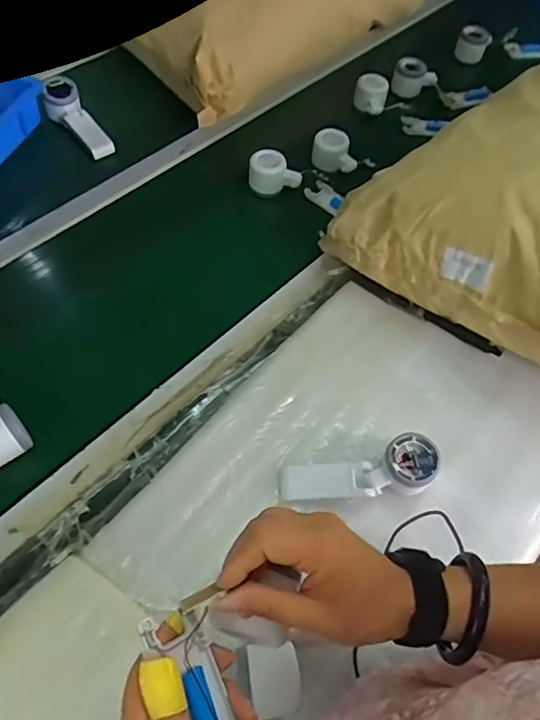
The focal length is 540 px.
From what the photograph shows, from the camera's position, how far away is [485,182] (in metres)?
0.58

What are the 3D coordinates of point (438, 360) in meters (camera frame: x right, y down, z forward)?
(0.222, 0.000, 0.712)

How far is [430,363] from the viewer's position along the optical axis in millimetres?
712

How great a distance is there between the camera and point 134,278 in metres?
0.79

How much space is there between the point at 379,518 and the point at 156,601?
0.25m

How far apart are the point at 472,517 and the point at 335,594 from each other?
0.33 meters

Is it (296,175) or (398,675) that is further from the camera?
(296,175)

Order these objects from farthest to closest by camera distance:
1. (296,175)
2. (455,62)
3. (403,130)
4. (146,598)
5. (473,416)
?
(455,62) → (403,130) → (296,175) → (473,416) → (146,598)

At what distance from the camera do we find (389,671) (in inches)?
17.18

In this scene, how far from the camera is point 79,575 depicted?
0.54 m

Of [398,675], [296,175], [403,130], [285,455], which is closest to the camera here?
[398,675]

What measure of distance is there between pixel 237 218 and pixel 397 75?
0.48 metres

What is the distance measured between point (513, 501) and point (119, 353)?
0.57m

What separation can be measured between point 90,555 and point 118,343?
1.125ft

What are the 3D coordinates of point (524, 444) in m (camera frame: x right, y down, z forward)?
(0.316, 0.105, 0.671)

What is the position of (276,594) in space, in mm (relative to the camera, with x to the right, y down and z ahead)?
(4, 140, 325)

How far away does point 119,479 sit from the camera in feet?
1.99

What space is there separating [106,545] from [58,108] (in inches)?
28.83

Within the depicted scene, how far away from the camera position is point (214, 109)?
0.89 metres

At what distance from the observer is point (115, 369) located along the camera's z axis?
2.669ft

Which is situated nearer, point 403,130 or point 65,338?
point 65,338

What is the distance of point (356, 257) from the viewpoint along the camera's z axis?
71.0 cm

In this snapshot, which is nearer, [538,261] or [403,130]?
[538,261]
